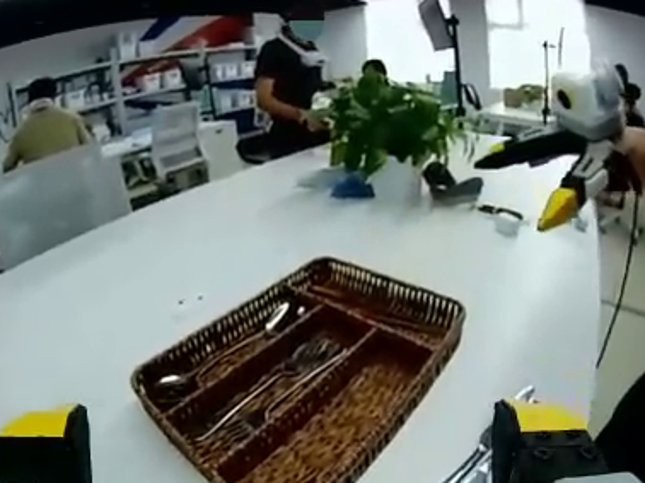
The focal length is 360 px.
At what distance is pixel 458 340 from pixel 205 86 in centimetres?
405.1

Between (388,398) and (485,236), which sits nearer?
(388,398)

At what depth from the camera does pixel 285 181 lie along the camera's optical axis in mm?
1157

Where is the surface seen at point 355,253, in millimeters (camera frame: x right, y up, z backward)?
(64, -23, -691)

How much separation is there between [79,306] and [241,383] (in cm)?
40.4

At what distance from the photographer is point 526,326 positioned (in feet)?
1.501

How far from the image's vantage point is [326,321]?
0.475 meters

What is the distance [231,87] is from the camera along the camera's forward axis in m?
5.181

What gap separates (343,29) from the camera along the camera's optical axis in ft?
18.289

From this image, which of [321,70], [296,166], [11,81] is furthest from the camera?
[11,81]

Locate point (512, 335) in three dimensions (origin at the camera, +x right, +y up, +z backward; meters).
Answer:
(0.272, -0.127, -0.447)

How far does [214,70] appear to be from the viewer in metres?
4.976

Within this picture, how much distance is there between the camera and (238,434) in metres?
0.330

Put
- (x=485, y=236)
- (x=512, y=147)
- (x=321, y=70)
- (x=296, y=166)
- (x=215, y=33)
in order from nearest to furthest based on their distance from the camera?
(x=512, y=147) < (x=485, y=236) < (x=296, y=166) < (x=321, y=70) < (x=215, y=33)

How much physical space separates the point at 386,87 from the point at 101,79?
5.155 meters

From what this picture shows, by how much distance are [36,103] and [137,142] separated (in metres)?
1.120

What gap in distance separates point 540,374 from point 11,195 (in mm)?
1301

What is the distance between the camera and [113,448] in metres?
0.300

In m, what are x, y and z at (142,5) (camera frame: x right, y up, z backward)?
(-2.570, 3.633, -4.096)

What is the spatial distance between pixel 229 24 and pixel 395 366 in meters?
6.330

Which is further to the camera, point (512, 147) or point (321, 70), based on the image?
point (321, 70)

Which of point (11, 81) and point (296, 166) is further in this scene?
point (11, 81)

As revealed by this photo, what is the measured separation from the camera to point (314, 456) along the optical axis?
0.308 m
